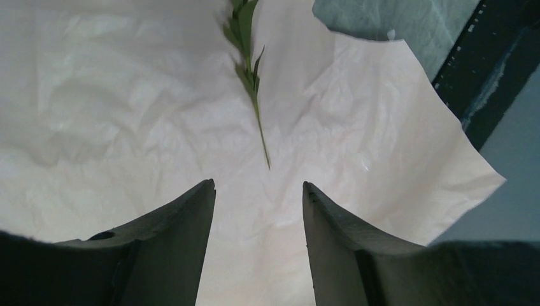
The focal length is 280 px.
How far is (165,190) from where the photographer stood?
267mm

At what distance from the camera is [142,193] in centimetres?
26.2

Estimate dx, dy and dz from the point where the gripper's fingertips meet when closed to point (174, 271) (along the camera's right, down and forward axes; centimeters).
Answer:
(-2.4, 2.0, -6.2)

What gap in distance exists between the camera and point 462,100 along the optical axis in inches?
12.19

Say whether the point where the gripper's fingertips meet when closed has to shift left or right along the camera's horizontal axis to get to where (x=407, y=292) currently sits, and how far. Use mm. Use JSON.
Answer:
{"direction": "right", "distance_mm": 28}

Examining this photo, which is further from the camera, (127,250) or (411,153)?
(411,153)

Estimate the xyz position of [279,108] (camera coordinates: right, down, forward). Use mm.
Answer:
(10, -43, 257)

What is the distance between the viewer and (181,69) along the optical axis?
227mm

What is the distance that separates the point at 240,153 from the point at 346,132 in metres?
0.11

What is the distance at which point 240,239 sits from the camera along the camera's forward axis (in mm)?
315

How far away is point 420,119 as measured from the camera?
0.945ft

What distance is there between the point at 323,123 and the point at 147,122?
6.40 inches

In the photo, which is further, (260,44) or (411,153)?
(411,153)

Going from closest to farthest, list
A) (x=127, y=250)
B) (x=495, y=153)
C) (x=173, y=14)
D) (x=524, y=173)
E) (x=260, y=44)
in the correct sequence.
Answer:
(x=127, y=250), (x=173, y=14), (x=260, y=44), (x=495, y=153), (x=524, y=173)

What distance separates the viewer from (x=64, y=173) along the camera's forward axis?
0.23 m

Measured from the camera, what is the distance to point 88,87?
0.22 meters

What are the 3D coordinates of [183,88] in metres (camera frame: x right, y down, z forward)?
(-0.073, -0.056, 0.233)

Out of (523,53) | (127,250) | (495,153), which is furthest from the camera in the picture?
(495,153)

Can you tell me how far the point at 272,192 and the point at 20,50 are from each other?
23.9cm

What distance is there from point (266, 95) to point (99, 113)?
0.14 metres

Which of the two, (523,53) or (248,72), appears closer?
(248,72)

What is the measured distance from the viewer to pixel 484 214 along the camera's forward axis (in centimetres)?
40.5

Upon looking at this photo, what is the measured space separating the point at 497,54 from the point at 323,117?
0.21m

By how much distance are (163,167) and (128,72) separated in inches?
3.45

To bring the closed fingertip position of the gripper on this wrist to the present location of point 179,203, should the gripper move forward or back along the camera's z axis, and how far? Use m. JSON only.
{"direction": "back", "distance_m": 0.044}

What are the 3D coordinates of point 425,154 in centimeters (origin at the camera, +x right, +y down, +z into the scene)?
(17.8, 0.0, 31.1)

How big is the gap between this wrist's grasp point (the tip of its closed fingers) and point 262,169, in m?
0.13
